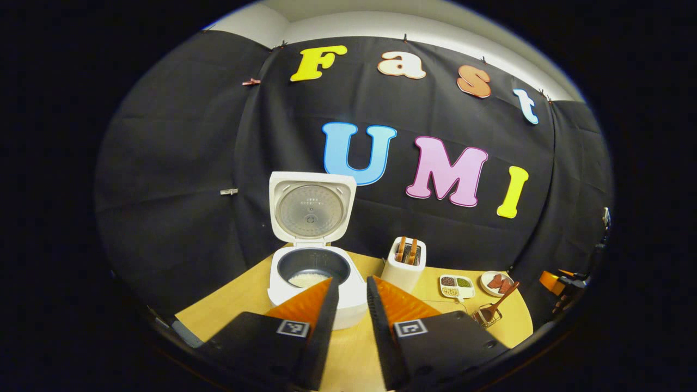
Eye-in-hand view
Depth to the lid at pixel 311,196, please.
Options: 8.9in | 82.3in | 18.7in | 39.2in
18.7in
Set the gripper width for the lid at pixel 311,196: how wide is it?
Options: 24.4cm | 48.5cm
24.4cm
